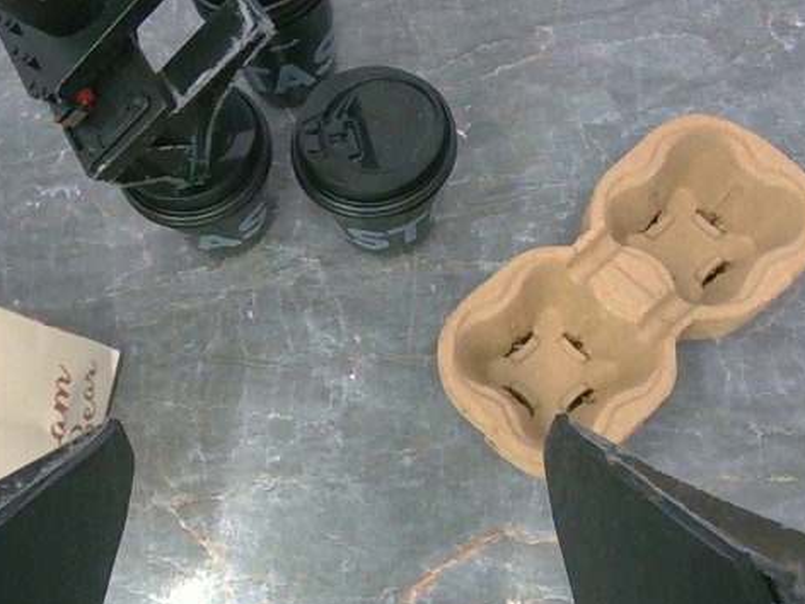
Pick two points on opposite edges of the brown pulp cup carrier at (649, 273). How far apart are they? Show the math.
Real size ≈ 21.6 cm
Endpoints: (478, 429), (780, 154)
Apparent size = √((780 - 478)² + (429 - 154)²) = 408 px
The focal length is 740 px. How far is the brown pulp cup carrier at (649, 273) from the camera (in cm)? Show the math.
Depth = focal length × real size / apparent size = 740 × 21.6 / 408 = 39.2 cm
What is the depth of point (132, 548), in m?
0.450
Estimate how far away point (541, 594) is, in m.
0.410
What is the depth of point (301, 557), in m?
0.434
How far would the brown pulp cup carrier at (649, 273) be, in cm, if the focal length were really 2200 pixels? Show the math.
Depth = focal length × real size / apparent size = 2200 × 21.6 / 408 = 116.5 cm
